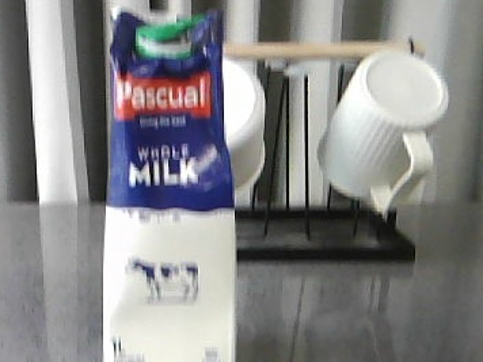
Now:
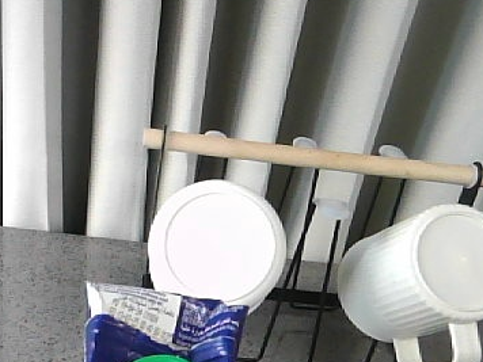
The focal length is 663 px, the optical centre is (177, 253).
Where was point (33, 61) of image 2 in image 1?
[54, 47]
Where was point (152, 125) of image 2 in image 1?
hidden
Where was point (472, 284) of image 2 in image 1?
[415, 101]
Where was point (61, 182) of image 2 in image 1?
[84, 153]
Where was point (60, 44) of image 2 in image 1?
[74, 32]
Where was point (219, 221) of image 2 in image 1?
hidden
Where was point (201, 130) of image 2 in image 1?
hidden
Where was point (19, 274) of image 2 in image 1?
[56, 219]
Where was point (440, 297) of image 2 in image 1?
[389, 110]
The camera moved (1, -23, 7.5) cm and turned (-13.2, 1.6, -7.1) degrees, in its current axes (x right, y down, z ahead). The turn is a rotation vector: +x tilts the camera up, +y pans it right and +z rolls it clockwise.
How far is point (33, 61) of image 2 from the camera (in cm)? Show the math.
Match in image 1: (54, 47)
Lens distortion: small
Corrected for the turn = (54, 47) rotated by (13.2, -1.6, 7.1) degrees = (60, -156)
Disparity in y = -156 - 61 = -217 px
Pixels from centre = -156 - 253 = -409 px
Depth = (focal length * move down - pixels from centre * move ahead) / disparity = (663 * (-23) - (-409) * 7.5) / (-217) = (-15249 - (-3067.5)) / (-217) = -12181.5 / (-217) = 56.1 cm
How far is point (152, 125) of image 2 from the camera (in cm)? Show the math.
Match in image 1: hidden, so can't triangulate
Estimated depth ~ 59.0 cm
